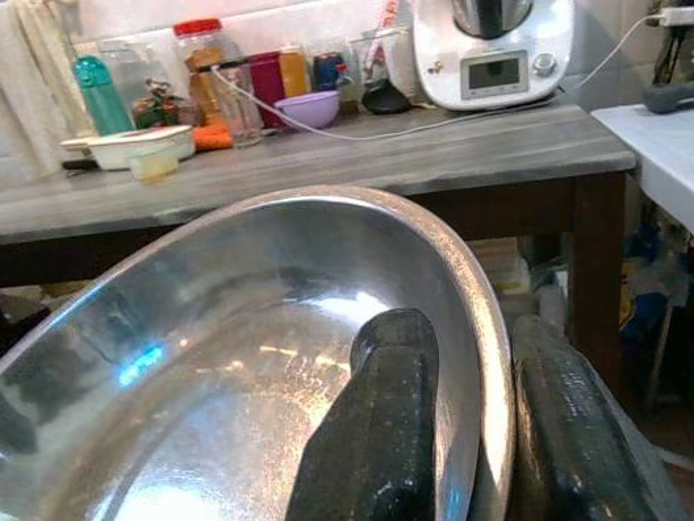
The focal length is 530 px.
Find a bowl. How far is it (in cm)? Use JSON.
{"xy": [316, 108], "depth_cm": 106.0}
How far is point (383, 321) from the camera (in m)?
0.10
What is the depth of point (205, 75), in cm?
115.0
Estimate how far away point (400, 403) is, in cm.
7.0
